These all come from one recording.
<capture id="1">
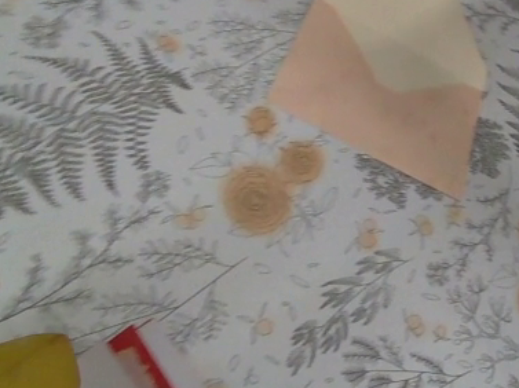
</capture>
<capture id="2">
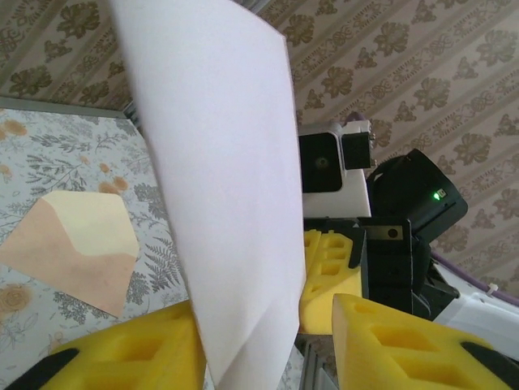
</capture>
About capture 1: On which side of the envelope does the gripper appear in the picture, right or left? left
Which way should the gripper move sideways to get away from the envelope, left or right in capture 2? right
